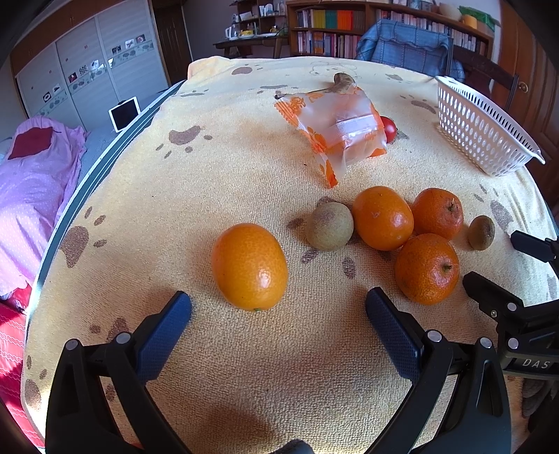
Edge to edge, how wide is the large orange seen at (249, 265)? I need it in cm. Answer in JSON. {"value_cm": 3.5}
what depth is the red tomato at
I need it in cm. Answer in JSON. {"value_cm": 17.3}
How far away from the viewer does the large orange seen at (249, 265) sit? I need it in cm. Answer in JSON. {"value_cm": 9.1}
